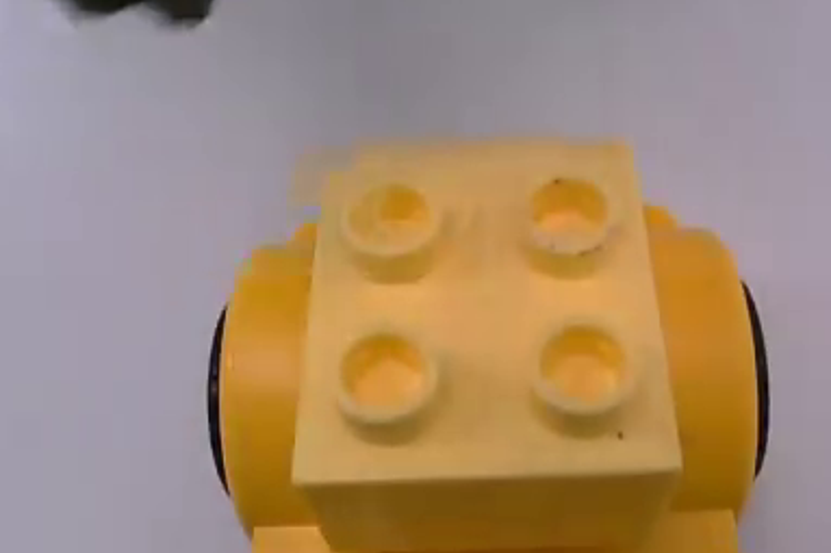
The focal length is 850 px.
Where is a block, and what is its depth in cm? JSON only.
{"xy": [487, 397], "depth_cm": 7.4}
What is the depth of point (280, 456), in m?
0.084
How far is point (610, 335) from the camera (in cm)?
7.4
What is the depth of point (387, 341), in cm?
7.4
